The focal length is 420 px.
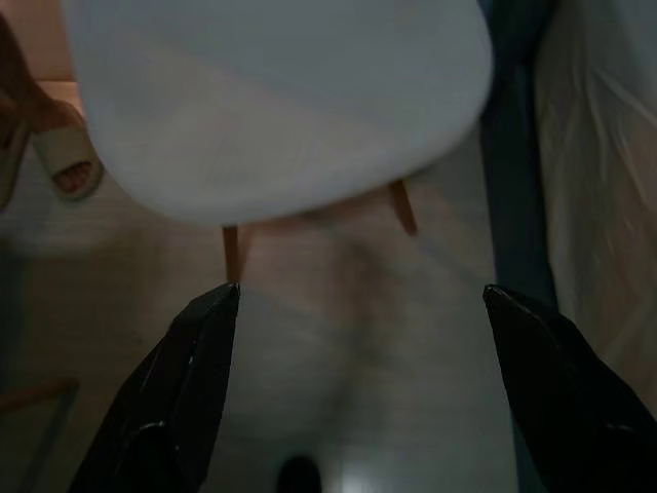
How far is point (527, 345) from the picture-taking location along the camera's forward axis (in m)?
0.088

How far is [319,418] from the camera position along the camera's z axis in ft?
2.421

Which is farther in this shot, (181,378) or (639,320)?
(639,320)

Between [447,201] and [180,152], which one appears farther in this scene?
[447,201]

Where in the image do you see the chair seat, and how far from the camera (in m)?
[278, 103], 0.423 m

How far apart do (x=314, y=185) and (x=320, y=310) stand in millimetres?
444

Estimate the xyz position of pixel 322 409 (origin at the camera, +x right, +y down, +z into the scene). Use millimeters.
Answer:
(-13, 301, 745)

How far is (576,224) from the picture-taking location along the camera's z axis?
443 millimetres

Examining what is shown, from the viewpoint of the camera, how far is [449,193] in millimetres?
832

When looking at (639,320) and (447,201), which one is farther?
(447,201)

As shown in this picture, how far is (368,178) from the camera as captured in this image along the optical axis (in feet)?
1.327

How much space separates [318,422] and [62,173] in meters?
0.730

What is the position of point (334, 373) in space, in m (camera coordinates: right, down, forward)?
(0.008, 0.242, 0.767)

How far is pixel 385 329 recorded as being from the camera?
778 mm

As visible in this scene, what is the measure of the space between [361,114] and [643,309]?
1.003ft

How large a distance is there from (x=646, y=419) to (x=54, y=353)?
0.982m

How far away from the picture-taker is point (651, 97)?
358 mm

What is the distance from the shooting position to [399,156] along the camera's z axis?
399mm
